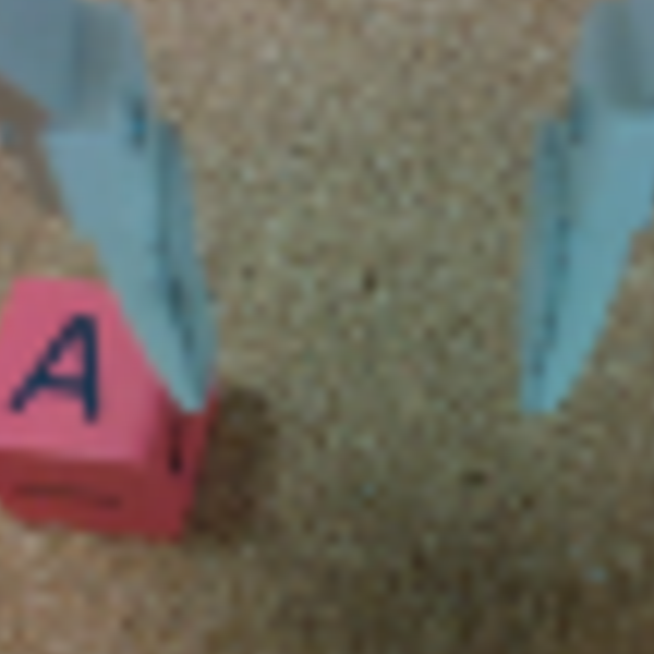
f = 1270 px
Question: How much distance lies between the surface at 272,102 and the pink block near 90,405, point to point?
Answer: 106 millimetres.

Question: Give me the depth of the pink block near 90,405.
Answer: 221 millimetres.

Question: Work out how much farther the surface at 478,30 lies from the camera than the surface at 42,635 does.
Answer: 68 millimetres.

